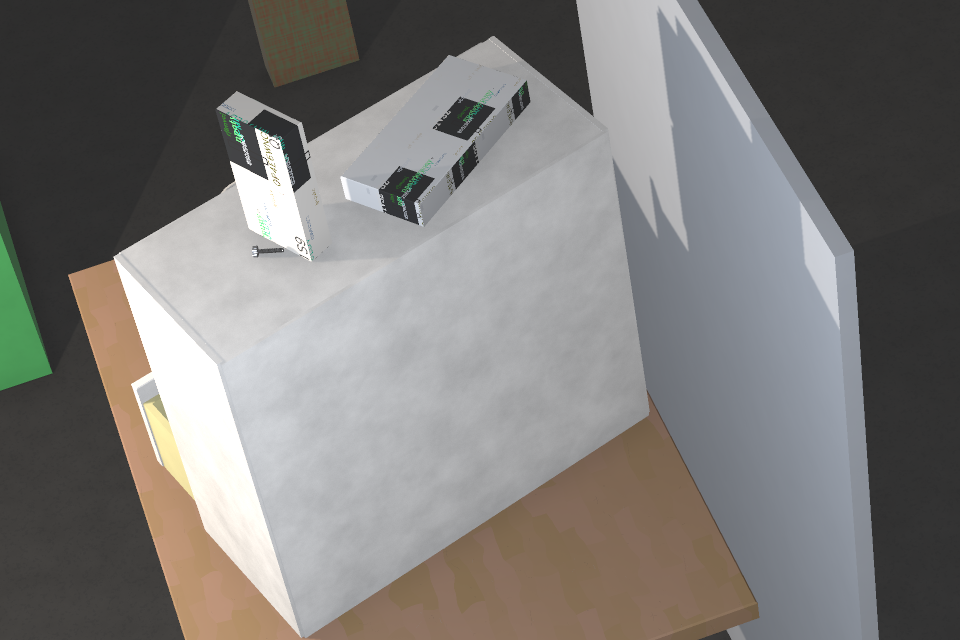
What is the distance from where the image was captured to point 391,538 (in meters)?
3.102

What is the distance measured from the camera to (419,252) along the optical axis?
286.8 centimetres

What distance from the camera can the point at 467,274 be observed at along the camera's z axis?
2.932 meters

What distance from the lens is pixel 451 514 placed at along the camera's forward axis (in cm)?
314.2

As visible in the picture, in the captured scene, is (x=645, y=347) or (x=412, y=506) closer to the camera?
(x=412, y=506)

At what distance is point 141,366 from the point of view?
343.5 cm

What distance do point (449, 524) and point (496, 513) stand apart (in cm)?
6.8

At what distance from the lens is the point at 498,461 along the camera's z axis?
3140mm

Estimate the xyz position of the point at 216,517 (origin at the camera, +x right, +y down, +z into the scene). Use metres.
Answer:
(-0.297, 0.222, 3.152)

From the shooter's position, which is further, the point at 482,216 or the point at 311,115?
the point at 311,115

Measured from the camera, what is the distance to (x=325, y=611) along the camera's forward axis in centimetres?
310.3

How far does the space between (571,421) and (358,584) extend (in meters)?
0.306

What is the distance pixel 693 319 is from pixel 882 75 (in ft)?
4.547

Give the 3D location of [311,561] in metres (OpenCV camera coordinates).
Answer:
(-0.183, 0.262, 3.040)

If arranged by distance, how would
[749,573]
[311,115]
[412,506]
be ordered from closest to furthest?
[412,506]
[749,573]
[311,115]

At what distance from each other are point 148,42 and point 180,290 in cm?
227.7

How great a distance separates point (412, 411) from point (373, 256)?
0.218 metres

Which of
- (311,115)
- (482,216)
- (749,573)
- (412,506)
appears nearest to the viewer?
(482,216)

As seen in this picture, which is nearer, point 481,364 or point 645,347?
point 481,364

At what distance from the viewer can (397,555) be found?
3125 mm

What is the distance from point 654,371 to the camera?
3868mm

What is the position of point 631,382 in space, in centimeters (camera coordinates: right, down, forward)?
(17.4, 7.2, 320.7)

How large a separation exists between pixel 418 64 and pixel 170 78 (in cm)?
45.0
